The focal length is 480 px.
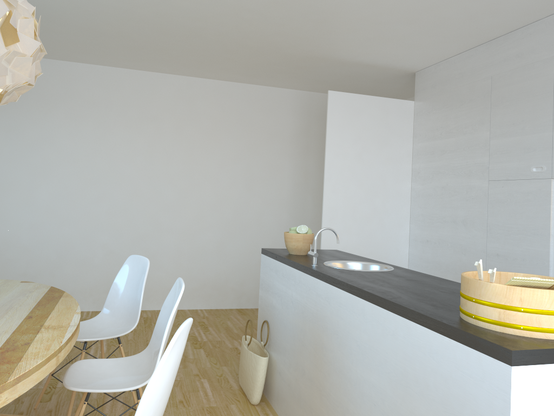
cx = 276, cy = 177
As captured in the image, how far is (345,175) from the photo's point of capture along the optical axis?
468 cm

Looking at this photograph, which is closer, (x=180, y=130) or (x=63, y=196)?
(x=63, y=196)

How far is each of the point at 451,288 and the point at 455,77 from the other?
2.75m

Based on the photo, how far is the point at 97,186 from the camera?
528 centimetres

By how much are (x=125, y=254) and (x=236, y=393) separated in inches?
104

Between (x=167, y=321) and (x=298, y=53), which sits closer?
(x=167, y=321)

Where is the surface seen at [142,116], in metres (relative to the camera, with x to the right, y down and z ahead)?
(-1.53, -0.69, 5.45)

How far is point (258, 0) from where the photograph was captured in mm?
3384

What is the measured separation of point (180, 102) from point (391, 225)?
275 centimetres

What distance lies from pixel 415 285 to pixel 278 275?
3.69ft

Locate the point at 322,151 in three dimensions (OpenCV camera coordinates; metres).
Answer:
(0.58, -0.33, 6.09)

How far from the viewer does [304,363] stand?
8.38 feet

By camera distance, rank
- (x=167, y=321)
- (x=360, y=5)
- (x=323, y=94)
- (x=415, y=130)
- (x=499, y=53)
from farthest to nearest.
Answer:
(x=323, y=94) > (x=415, y=130) > (x=499, y=53) > (x=360, y=5) > (x=167, y=321)

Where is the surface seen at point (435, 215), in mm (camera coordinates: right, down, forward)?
(1483, 357, 4486)

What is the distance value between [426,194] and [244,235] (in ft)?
7.24

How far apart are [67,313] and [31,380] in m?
0.71

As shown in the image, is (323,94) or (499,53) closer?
(499,53)

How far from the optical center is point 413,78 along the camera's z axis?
5209mm

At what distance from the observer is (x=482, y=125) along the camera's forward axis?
3.96 metres

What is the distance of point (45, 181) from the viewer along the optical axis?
5.13m

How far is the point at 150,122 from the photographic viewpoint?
5.47m

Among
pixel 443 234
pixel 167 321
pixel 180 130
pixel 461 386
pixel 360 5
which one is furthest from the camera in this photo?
pixel 180 130

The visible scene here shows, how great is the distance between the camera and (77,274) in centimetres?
519
